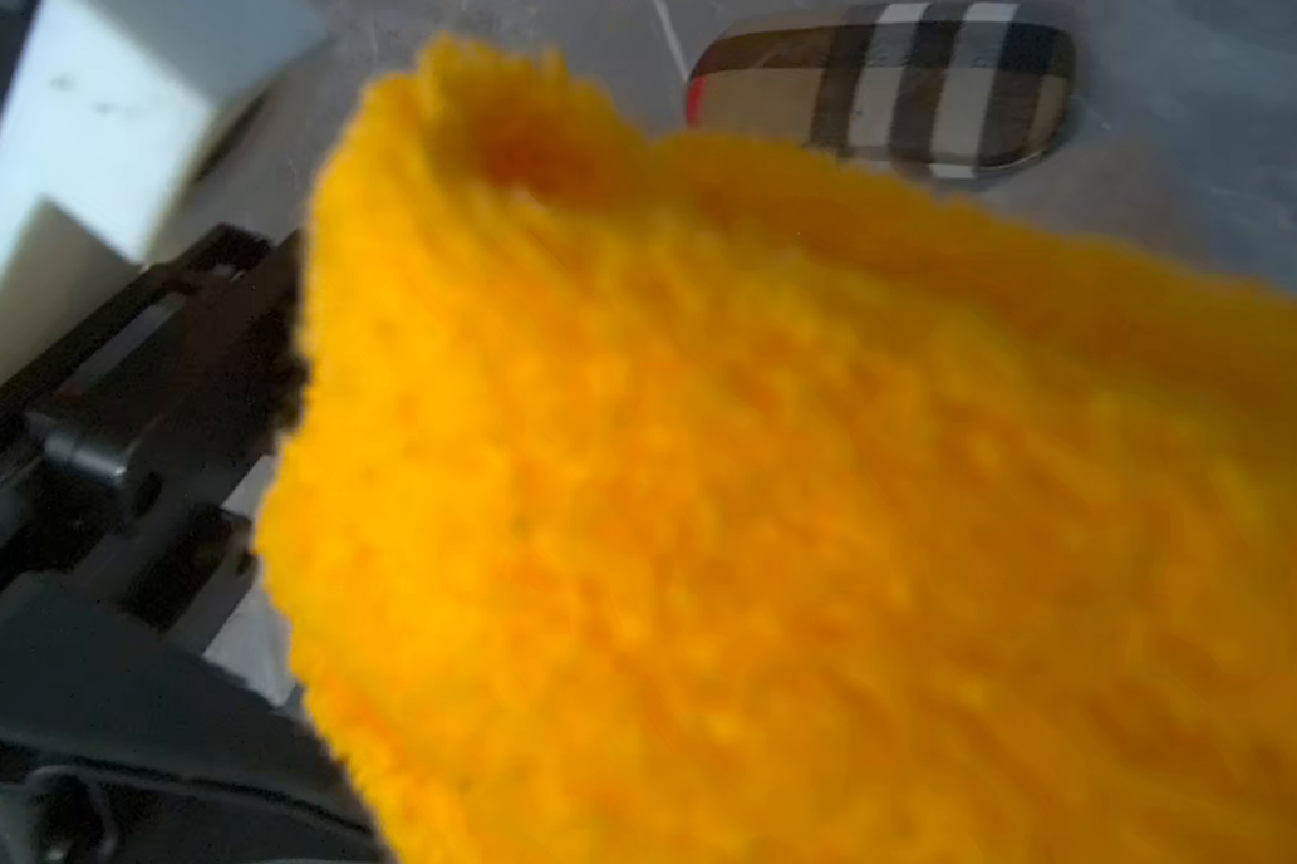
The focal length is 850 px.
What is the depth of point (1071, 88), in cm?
32.9
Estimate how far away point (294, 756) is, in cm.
12.9
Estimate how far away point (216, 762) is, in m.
0.12
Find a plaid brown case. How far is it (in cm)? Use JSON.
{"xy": [937, 86], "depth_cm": 31.8}
